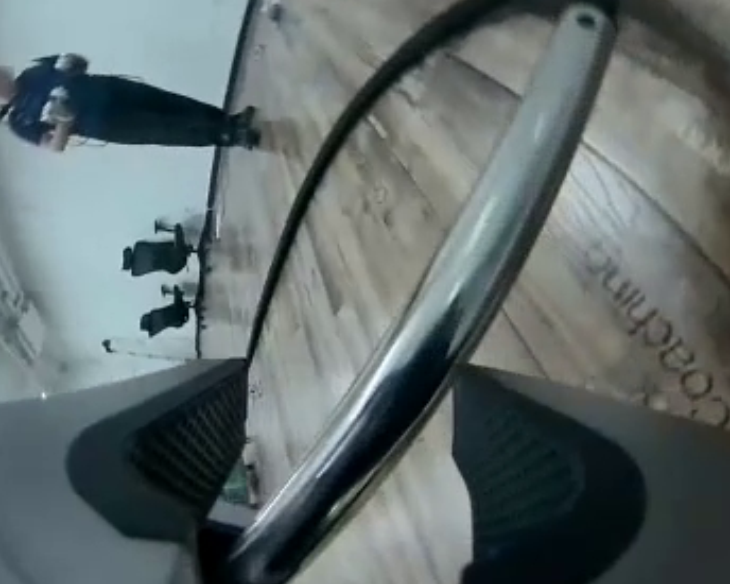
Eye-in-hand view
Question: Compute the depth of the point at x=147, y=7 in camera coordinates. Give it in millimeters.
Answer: 1628 millimeters

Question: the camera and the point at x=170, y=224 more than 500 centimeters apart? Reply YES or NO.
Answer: NO

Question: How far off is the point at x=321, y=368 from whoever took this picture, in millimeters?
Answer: 860 millimeters

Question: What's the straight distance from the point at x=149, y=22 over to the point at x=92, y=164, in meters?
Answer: 1.713 meters

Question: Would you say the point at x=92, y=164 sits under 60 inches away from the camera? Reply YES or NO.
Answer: NO

